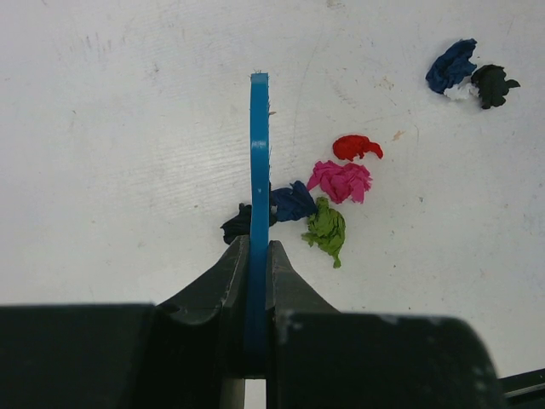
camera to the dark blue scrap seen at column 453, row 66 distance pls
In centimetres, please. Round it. Around 33 centimeters.
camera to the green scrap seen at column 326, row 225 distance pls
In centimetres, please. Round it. Around 34 centimeters.
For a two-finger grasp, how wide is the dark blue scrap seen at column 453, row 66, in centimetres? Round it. Best guess: 3 centimeters.
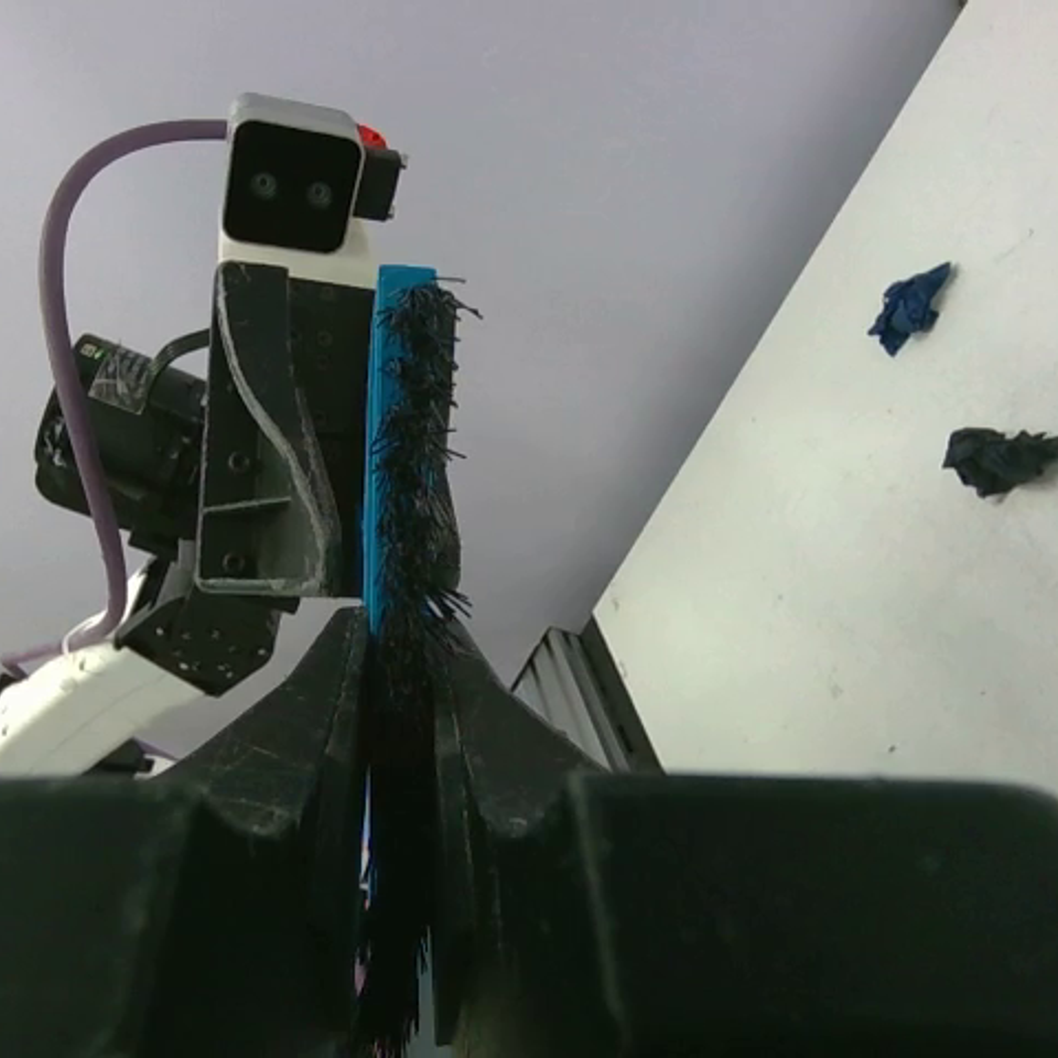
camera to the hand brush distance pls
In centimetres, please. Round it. Around 12 centimeters.
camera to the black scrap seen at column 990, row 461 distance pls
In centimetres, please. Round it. Around 42 centimeters.
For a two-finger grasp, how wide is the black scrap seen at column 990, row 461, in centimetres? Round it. Best guess: 3 centimeters.
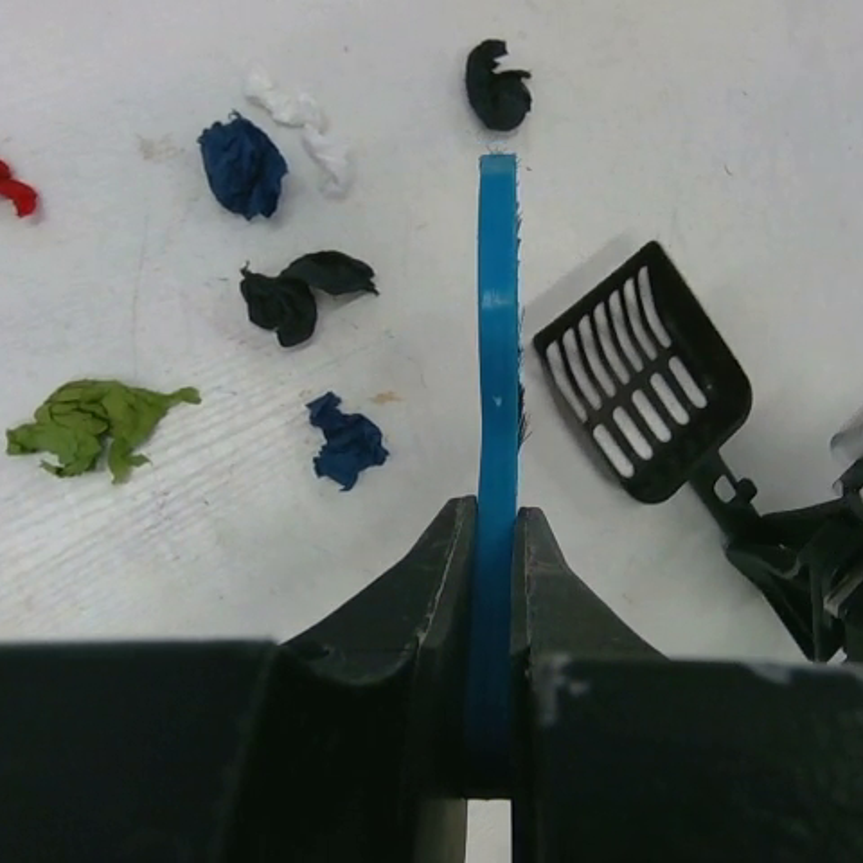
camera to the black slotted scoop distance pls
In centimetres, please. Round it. Around 40 centimeters.
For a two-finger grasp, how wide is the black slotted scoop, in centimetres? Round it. Best guess: 10 centimeters.
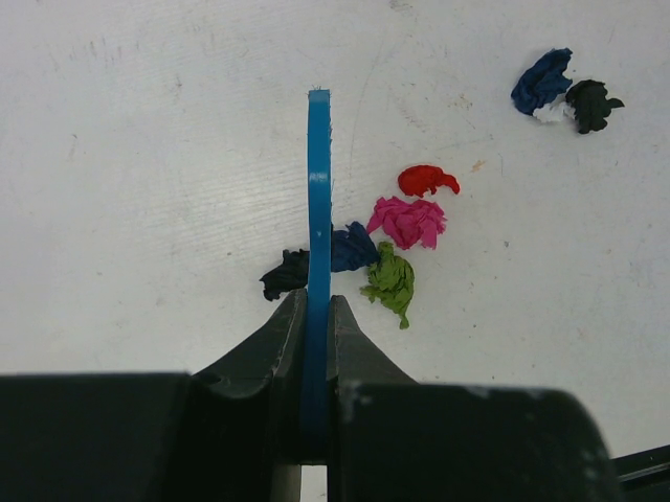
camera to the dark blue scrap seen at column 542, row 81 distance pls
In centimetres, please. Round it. Around 33 centimeters.
